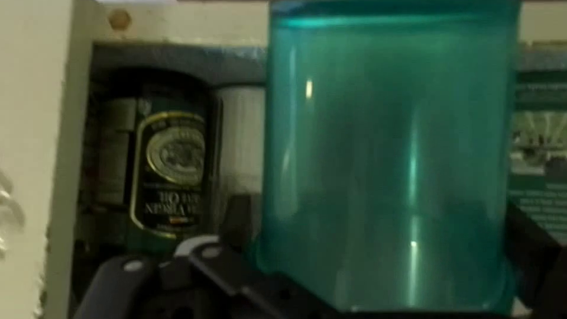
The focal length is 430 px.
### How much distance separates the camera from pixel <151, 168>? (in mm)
approximately 259 mm

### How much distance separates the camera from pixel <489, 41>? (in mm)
approximately 133 mm

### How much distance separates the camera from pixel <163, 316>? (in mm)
approximately 111 mm

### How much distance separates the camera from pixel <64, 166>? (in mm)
approximately 205 mm

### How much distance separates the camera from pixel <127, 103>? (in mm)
approximately 265 mm

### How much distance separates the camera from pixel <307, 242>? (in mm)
approximately 140 mm

